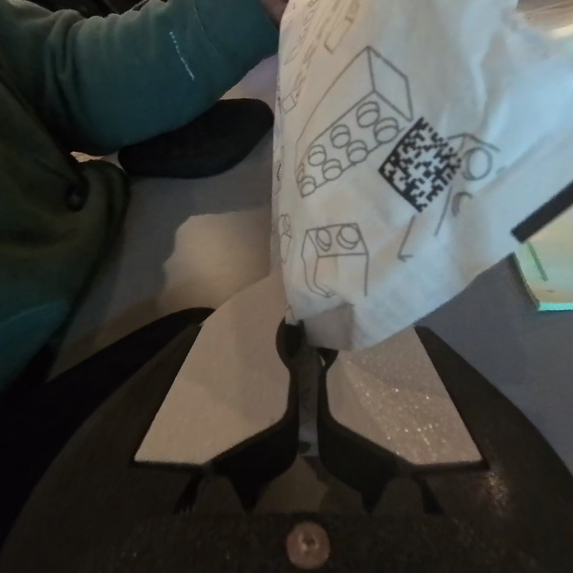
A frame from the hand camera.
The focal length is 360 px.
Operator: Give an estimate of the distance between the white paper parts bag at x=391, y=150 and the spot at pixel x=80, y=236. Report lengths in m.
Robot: 0.316
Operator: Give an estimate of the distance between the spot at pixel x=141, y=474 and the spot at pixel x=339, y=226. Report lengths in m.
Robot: 0.058
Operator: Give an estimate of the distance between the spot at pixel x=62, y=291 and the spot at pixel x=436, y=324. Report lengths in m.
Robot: 0.265
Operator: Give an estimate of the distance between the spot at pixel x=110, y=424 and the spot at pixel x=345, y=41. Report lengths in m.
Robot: 0.090
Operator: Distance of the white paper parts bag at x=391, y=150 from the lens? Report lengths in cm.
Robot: 6.5
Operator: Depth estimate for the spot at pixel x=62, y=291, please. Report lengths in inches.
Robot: 11.1
